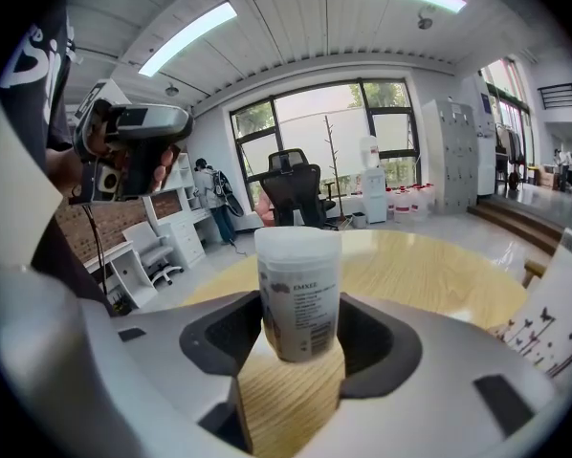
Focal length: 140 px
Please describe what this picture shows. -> A gripper holds a small white labelled container above a round wooden table in a bright room with office chairs, large windows and lockers, while a person at the left holds a handheld device.
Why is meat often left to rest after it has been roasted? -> Resting allows the juices to redistribute through the meat, so that it stays moist when carved.
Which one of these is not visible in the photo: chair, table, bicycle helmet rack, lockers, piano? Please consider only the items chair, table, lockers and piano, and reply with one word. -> Piano
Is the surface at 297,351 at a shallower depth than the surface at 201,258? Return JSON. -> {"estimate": true}
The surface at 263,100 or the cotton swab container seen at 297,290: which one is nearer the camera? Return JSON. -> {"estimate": "cotton swab container seen at 297,290"}
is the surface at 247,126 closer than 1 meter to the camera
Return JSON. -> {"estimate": false}
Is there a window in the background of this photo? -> Yes, there is.
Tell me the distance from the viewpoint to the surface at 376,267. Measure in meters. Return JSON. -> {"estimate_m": 0.24}
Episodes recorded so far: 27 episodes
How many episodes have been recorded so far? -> So far, 27 episodes have been recorded.
